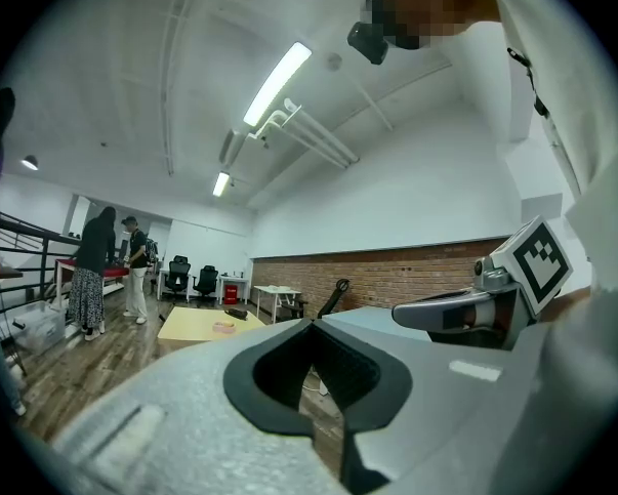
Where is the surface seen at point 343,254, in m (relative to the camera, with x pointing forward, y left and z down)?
(2.223, -0.508, 0.105)

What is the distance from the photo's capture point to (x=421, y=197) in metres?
1.371

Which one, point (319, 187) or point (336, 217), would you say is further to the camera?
point (319, 187)

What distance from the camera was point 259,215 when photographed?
490.0 cm

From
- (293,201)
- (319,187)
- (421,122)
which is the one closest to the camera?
(421,122)

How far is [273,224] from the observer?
3.942 m

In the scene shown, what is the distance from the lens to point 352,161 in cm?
220.2

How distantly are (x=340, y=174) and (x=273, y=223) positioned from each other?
7.353ft

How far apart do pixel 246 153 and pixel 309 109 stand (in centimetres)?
116.1

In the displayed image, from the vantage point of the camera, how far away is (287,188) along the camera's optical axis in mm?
3707

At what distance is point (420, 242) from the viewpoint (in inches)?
53.11

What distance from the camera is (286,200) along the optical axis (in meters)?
3.613

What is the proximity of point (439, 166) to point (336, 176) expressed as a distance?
1.531 meters

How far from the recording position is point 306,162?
9.129ft

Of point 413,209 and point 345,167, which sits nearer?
point 413,209

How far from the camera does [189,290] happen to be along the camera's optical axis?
3507mm

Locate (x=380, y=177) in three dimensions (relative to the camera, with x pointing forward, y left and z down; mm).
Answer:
(1789, -924, -897)

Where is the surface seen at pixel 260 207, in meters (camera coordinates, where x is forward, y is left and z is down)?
(4.959, 1.612, -1.340)

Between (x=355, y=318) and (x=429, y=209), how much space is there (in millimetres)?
1276

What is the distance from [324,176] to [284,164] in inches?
36.17

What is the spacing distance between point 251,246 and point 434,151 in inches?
196.35

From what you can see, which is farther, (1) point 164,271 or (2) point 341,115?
(1) point 164,271

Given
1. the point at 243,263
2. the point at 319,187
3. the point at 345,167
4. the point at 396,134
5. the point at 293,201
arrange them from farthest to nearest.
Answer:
the point at 243,263 > the point at 293,201 > the point at 319,187 > the point at 345,167 > the point at 396,134
